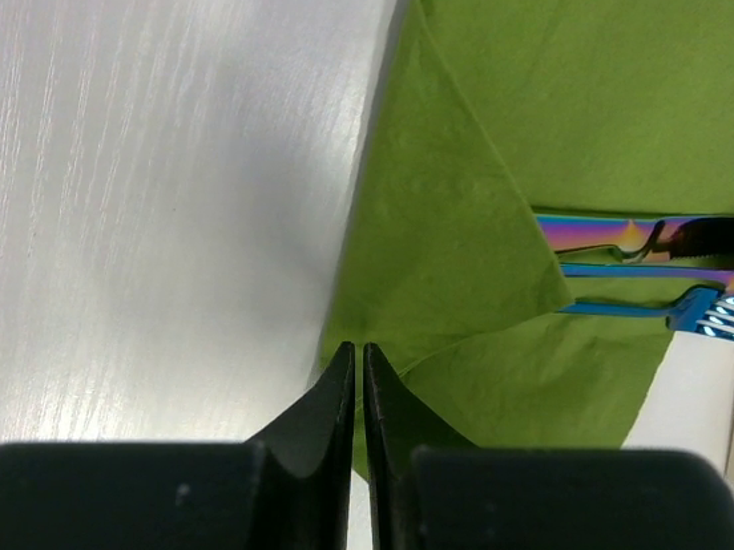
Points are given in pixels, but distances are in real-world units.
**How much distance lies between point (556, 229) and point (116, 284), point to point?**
13.2 cm

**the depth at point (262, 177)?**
12.8 cm

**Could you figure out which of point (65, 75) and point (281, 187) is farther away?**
point (281, 187)

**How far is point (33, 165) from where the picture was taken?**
10.8 cm

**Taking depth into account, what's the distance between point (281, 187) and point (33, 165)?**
5.3 cm

